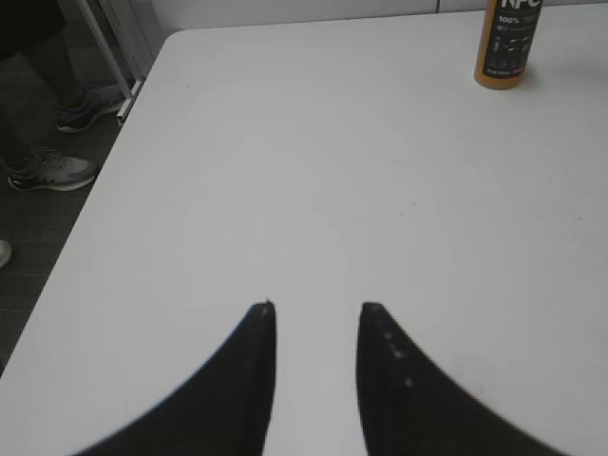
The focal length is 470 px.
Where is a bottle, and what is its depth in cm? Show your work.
Position in the image: (511, 19)
Edge pixels: (482, 37), (529, 46)
Size in pixels = sqrt((529 - 482)^2 + (46 - 37)^2) = 48 px
Physical size ≈ 4.8 cm
Depth = focal length * physical size / size in pixels = 470 * 4.8 / 48 = 47.0 cm
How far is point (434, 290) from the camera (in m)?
0.360
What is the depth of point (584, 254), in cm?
36.9
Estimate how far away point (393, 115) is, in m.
0.504
